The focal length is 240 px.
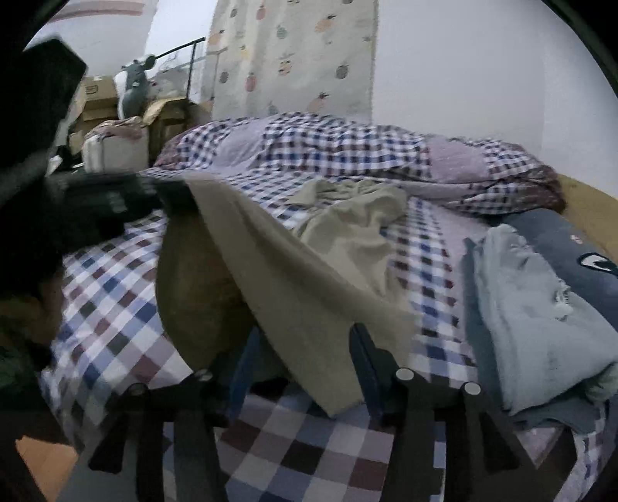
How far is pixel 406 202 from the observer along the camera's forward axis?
0.59 m

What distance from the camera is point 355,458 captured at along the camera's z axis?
12.8 centimetres

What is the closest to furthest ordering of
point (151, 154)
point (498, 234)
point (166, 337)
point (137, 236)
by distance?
point (166, 337)
point (498, 234)
point (137, 236)
point (151, 154)

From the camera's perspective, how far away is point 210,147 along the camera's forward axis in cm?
91.4

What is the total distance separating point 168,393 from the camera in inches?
2.61

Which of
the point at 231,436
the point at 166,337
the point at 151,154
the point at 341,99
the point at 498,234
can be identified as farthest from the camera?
the point at 151,154

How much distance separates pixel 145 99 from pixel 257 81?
0.85m

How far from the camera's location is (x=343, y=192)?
2.144 ft

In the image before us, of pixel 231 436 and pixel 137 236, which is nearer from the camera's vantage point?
pixel 231 436

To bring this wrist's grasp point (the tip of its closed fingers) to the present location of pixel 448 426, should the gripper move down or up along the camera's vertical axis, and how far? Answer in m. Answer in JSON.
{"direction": "down", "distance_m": 0.019}

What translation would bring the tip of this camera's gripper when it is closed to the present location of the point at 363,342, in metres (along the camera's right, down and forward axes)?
(0.024, -0.005, -0.032)

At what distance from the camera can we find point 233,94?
1.24m

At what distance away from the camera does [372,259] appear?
32.2 centimetres

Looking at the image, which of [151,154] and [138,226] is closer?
[138,226]

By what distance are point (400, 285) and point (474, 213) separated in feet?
2.29

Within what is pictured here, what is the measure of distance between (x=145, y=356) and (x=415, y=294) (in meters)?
0.35

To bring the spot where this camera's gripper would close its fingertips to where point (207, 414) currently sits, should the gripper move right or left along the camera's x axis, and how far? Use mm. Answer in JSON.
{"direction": "left", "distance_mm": 32}

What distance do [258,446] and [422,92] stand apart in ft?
4.83

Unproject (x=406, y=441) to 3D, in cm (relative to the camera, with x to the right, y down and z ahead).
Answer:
(2.7, 4.6, 4.6)

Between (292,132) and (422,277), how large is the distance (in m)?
0.74

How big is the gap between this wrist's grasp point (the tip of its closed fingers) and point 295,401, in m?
0.09

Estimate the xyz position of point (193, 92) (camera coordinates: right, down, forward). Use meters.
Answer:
(-0.827, -1.308, 1.253)

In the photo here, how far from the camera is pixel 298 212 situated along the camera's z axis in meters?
0.51

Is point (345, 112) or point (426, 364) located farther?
point (345, 112)

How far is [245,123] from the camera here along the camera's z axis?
1.05 m

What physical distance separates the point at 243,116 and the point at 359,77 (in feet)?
2.56

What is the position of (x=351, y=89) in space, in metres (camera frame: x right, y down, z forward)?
(0.260, -1.000, 1.032)
